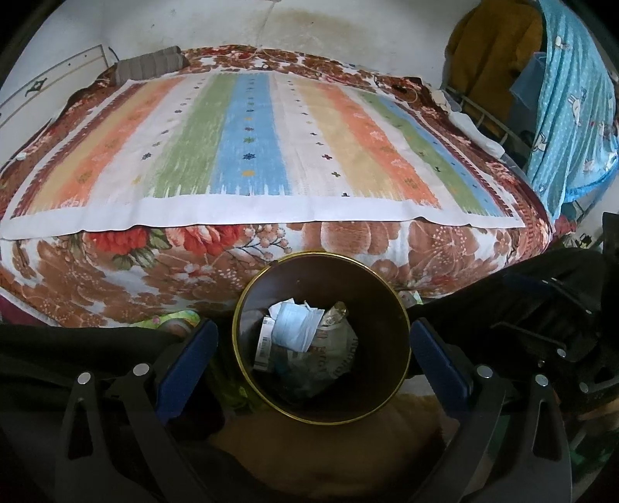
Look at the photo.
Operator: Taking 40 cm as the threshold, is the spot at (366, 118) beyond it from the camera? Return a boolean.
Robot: true
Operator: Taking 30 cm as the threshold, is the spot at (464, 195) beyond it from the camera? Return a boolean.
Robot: true
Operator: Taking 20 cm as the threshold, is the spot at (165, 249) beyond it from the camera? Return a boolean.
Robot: true
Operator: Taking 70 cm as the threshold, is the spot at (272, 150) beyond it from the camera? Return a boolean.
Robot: false
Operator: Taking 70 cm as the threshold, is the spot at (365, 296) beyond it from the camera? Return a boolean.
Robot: false
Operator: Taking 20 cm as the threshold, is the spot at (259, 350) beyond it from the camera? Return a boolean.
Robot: true
